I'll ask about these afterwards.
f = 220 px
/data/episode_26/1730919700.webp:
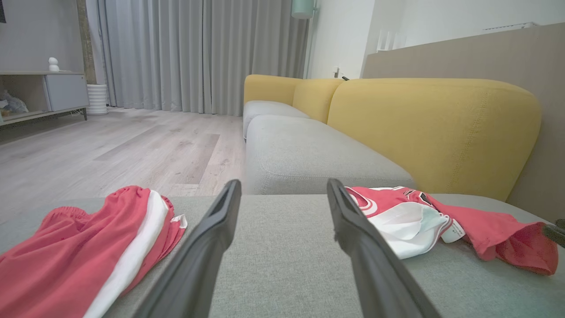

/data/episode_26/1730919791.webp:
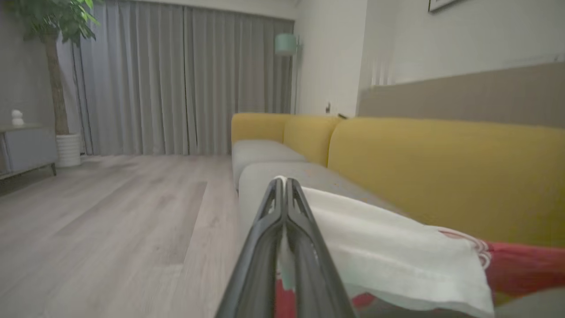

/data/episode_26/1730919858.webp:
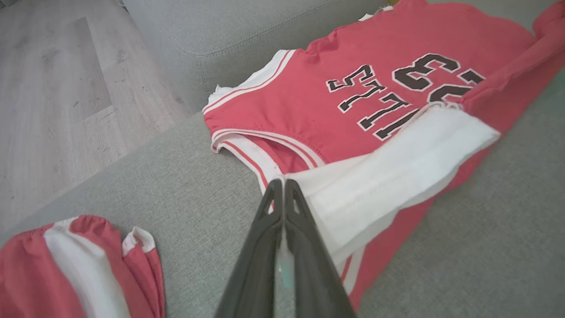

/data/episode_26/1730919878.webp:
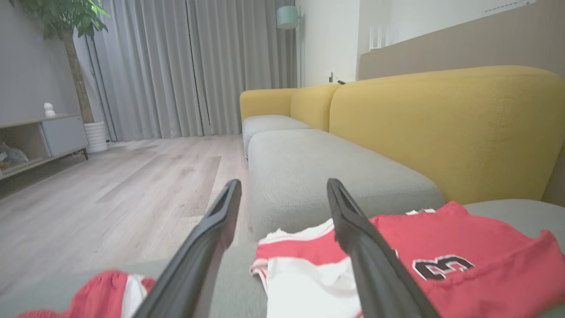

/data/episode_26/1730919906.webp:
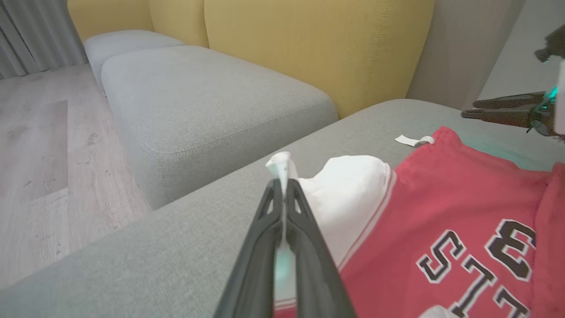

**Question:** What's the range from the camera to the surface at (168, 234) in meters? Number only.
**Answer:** 0.23

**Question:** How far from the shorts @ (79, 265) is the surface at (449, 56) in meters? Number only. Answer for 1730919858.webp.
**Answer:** 0.40

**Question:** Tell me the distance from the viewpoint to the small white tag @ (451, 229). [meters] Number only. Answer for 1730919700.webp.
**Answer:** 0.30

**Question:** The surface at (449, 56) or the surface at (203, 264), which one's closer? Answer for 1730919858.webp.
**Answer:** surface at (203, 264)

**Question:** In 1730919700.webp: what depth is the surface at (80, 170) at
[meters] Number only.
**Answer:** 1.20

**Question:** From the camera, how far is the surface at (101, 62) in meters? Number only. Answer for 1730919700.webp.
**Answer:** 2.94

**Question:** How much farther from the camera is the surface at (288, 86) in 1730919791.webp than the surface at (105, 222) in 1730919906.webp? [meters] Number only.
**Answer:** 2.70

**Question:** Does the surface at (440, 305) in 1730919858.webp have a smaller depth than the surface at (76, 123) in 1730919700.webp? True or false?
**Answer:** True.

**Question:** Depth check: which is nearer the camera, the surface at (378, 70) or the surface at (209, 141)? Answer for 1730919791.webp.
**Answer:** surface at (378, 70)

